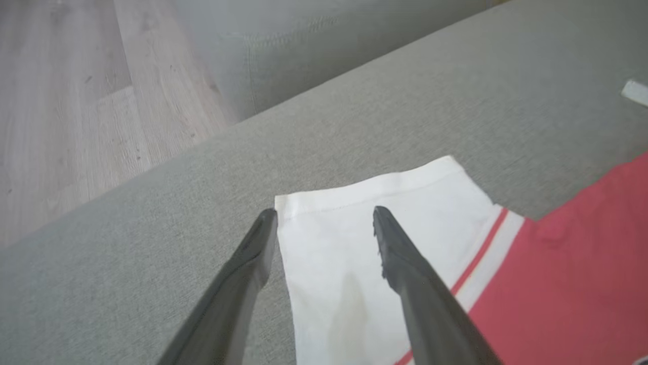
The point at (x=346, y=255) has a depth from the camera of 15.8 centimetres.
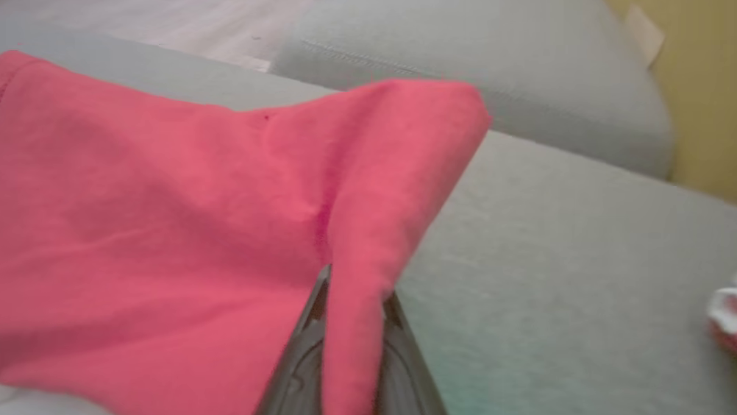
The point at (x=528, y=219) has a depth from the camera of 22.1 centimetres.
